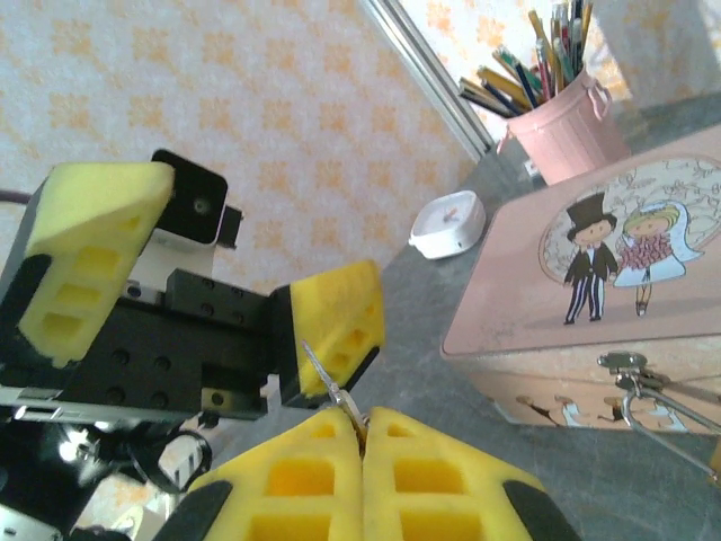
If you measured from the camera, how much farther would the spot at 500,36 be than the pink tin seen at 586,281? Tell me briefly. 14.5 in behind.
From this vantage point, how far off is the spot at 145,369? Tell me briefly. About 6.6 in.
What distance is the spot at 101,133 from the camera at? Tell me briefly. About 23.6 in.
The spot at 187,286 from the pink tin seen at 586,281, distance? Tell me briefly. About 8.9 in apart.
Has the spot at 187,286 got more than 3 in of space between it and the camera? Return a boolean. True
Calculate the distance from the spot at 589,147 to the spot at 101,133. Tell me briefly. Around 24.2 in.
